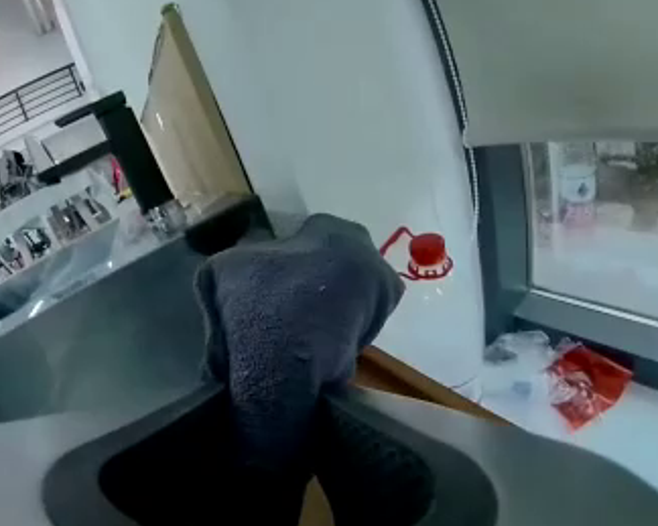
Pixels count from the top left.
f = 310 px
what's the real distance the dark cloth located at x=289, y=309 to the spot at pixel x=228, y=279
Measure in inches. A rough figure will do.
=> 1 inch
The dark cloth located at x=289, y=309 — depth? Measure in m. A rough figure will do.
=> 0.10 meters
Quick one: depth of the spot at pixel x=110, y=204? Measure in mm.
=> 1255 millimeters
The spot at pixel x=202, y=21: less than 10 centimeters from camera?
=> no
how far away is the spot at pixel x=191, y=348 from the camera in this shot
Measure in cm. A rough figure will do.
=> 20 centimeters
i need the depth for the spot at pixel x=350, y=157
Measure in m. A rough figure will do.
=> 0.26 meters
